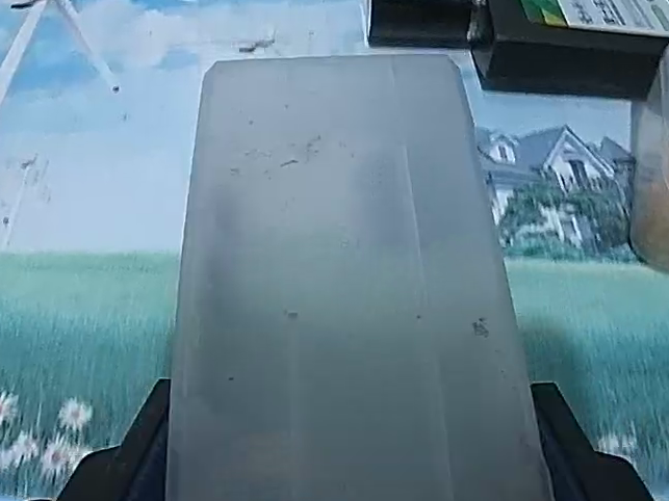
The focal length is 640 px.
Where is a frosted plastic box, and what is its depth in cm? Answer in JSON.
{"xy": [349, 323], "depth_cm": 10.7}
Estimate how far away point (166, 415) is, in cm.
9.9
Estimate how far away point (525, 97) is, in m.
0.182
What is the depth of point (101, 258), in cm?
14.8
